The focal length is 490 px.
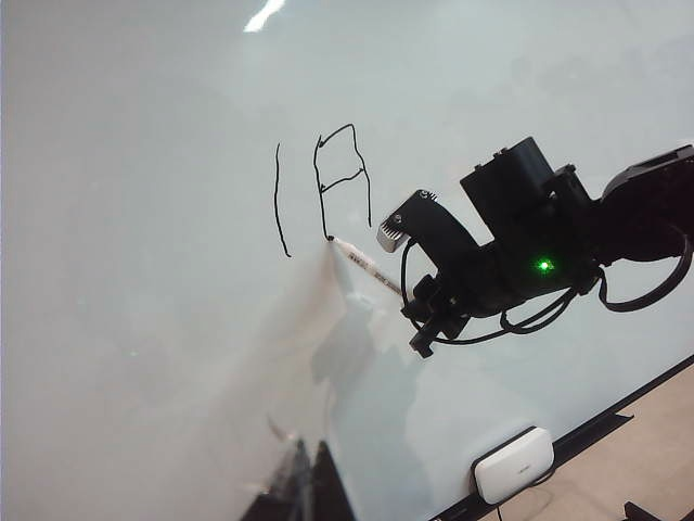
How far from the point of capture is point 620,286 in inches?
30.19

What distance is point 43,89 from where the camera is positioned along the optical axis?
423 mm

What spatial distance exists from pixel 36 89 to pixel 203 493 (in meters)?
0.424

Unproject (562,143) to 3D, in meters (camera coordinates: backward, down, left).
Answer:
(-0.676, -0.161, -0.281)

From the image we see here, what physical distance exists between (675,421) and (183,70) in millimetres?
1864

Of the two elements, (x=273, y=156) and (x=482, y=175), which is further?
(x=273, y=156)

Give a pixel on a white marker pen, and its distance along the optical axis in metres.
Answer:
(365, 266), 0.575 metres

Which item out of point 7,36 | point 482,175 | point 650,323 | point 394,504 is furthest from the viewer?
point 650,323

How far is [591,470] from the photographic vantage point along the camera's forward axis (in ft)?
5.097

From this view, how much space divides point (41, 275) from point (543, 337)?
62.1cm

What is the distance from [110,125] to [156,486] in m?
0.361

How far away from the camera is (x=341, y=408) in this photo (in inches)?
23.12

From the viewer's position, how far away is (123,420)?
1.598 feet

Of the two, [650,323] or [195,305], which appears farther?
[650,323]

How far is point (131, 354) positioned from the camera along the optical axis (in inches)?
19.00

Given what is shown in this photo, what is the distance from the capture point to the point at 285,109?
0.512 meters

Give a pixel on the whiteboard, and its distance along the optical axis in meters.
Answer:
(142, 359), 0.487 meters

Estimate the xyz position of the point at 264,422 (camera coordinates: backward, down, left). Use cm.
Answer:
(-54.9, 17.9, 10.3)

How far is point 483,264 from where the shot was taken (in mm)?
408
